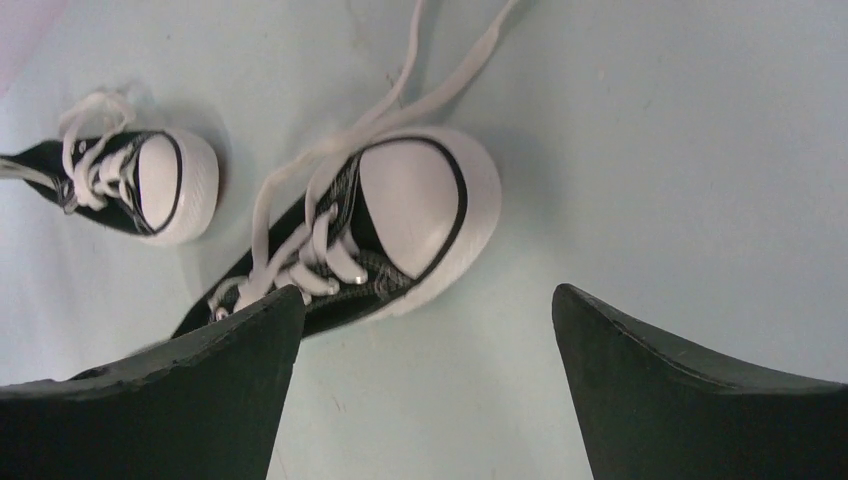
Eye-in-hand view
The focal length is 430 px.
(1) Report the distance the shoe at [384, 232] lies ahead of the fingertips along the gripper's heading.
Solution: 0.048 m
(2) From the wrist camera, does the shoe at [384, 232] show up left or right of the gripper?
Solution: left
